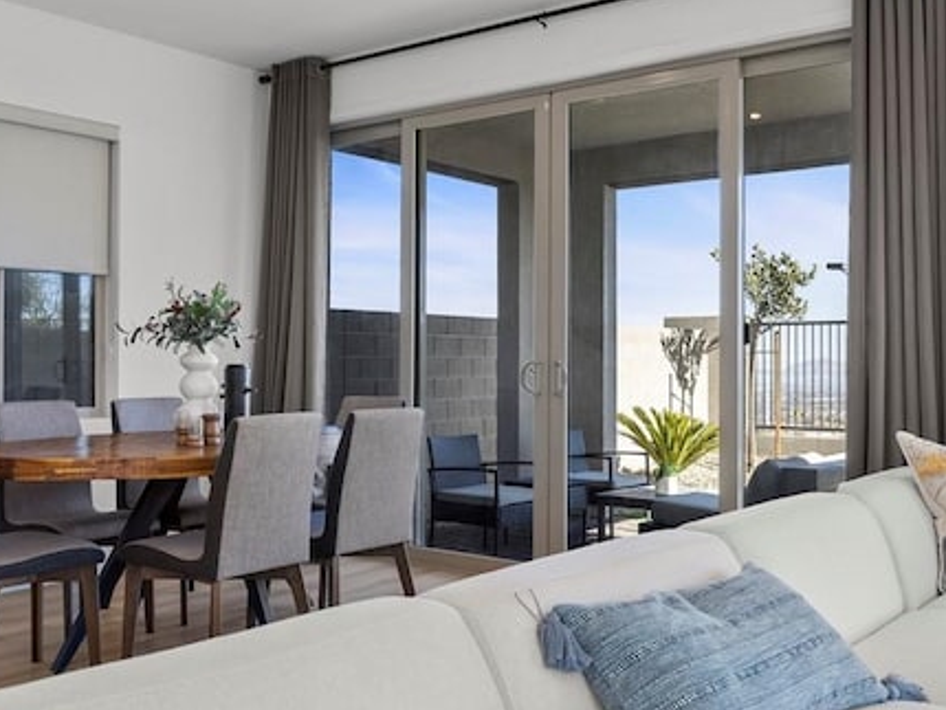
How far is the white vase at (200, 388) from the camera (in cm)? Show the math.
Edges: (193, 347), (193, 419)
Physical size: about 27.2 cm
Size in pixels = 419 - 347 = 72 px
Focal length: about 1030 px
Depth = focal length * physical size / size in pixels = 1030 * 27.2 / 72 = 389.1 cm
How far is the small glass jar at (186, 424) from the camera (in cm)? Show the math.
Edges: (189, 401), (188, 445)
Physical size: about 16.5 cm
Size in pixels = sqrt((189 - 188)^2 + (445 - 401)^2) = 44 px
Depth = focal length * physical size / size in pixels = 1030 * 16.5 / 44 = 386.2 cm
